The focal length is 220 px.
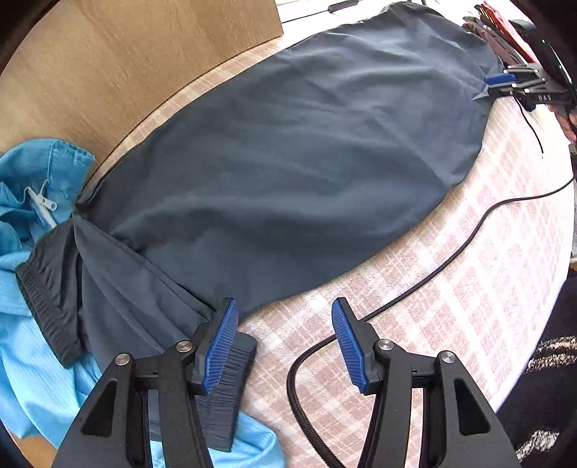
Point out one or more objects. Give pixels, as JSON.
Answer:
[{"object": "blue garment", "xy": [32, 378]}, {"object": "black cable", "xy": [413, 289]}]

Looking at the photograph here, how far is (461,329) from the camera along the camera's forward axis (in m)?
0.146

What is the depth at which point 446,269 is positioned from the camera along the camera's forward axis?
15.7cm

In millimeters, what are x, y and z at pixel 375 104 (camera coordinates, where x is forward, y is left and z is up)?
(191, -96, 149)

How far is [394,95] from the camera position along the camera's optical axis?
0.194 meters

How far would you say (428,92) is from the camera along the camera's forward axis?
0.198m

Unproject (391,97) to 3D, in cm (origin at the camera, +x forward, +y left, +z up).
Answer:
(19.3, -12.0, 16.6)

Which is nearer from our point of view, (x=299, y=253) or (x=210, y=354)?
(x=210, y=354)

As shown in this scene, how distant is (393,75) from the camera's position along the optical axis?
8.01 inches

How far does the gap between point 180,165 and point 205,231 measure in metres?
0.072

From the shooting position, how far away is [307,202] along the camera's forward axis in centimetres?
17.1

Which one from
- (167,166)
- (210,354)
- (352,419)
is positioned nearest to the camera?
(210,354)

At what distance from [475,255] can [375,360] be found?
180 mm

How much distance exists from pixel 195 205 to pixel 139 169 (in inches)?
3.40

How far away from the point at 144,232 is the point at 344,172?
0.592 feet

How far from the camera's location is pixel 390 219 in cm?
16.6

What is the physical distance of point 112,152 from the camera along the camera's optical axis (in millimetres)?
193

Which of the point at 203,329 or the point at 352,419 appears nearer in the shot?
the point at 203,329
